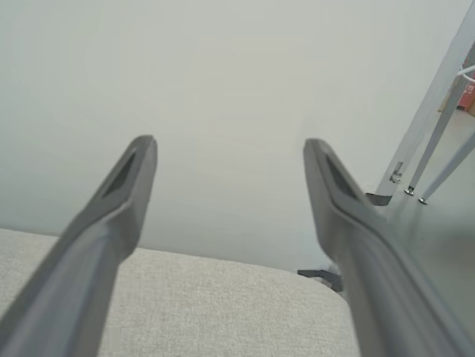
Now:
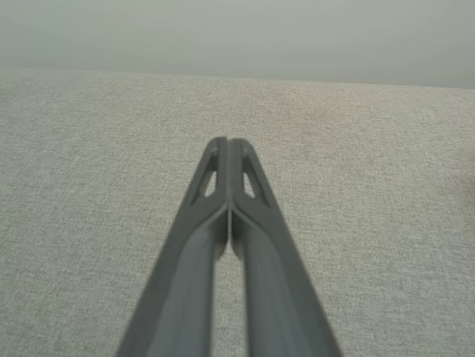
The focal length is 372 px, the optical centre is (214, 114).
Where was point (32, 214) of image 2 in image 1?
out of view
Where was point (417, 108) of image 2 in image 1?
[144, 318]
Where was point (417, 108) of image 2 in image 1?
[144, 315]
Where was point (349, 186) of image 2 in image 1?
out of view
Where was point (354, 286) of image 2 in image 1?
out of view
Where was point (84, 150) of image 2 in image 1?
out of view
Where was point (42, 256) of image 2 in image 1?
out of view
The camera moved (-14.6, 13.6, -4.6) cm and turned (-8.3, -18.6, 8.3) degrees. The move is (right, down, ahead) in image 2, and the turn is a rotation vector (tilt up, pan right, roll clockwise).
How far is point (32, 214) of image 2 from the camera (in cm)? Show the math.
Match in image 1: out of view, so can't triangulate
Depth by eye ~ 27.5 cm
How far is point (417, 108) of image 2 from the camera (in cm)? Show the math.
Match in image 1: (144, 318)
Lens distortion: small
With the camera's turn undone = (144, 318) rotated by (8.3, 18.6, -8.3) degrees = (291, 252)
Shift in y = 252 - 108 = 144 px
Pixels from centre = 252 - 114 = 138 px
Depth = (focal length * move down - pixels from centre * move ahead) / shift = (372 * 13.6 - 138 * (-4.6)) / 144 = (5059.2 - (-634.8)) / 144 = 5694 / 144 = 39.5 cm
